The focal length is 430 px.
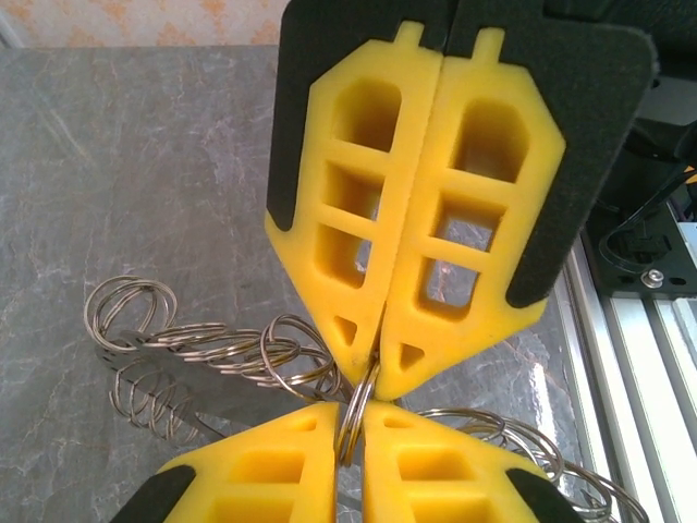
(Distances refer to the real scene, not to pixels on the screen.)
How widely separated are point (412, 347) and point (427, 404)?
0.209 m

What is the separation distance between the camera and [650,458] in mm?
250

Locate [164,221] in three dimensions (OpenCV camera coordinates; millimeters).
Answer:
(-158, -36, 379)

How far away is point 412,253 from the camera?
7.4cm

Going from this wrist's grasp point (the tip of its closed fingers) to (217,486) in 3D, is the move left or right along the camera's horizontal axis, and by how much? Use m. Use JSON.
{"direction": "left", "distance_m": 0.019}

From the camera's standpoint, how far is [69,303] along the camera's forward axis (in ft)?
1.099

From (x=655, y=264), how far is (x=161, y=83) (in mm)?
532

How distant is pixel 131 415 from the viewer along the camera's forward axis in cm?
27.5

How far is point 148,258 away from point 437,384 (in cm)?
25.0

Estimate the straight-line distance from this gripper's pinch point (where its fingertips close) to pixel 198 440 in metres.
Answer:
0.211

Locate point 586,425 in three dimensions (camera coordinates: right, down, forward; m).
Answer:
(0.150, 0.100, 0.262)

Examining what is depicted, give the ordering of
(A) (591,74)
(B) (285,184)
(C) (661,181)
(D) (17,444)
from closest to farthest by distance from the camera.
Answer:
(A) (591,74) < (B) (285,184) < (D) (17,444) < (C) (661,181)

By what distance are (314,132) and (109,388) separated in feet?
0.953

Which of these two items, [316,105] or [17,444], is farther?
[17,444]

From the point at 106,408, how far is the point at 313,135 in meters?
0.287

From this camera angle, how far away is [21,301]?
1.113 ft

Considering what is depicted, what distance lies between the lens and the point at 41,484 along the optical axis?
10.26 inches

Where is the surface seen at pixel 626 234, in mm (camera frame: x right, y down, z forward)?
(218, -21, 327)

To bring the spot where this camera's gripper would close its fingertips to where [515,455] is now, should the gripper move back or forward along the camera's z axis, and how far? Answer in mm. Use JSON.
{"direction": "back", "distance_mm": 26}

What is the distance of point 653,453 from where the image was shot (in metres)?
0.251

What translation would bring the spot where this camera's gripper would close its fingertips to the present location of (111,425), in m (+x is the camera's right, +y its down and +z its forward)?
(-0.153, 0.072, 0.185)

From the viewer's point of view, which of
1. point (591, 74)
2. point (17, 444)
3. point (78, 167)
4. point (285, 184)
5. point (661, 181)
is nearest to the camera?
point (591, 74)

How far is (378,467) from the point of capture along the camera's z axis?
64 millimetres

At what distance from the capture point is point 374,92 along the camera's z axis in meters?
0.071

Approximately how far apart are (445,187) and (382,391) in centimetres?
4.3

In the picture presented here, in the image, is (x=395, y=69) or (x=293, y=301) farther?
(x=293, y=301)

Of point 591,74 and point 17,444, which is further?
point 17,444
